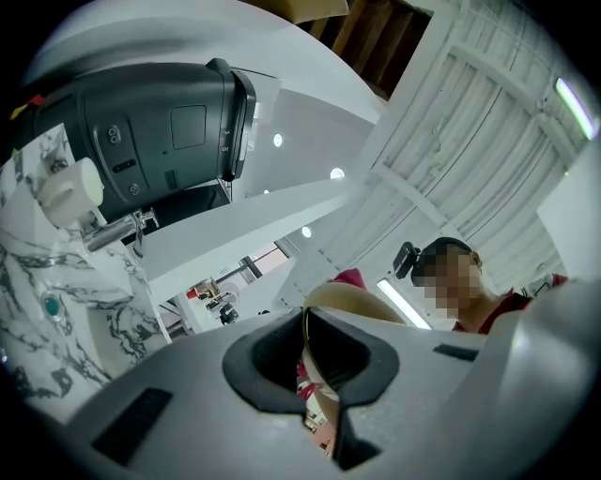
Q: Check: pixel (416, 308) nearer than 13 ft to camera?
A: yes
Q: Report the depth value at pixel (205, 221). Use feet. Number only.
A: 2.0
Q: Quick one: depth of pixel (262, 296)? Use feet. Number only.
A: 14.5
Q: How do pixel (217, 121) and pixel (335, 215) compare, which is closer to the camera?
A: pixel (217, 121)
Q: Which is farther from the spot the photo was taken from, pixel (345, 208) or pixel (270, 302)?
A: pixel (270, 302)
Q: Estimate how far pixel (270, 302) lies from pixel (416, 308) in the physical scene. Use feet. Number only.
A: 13.1
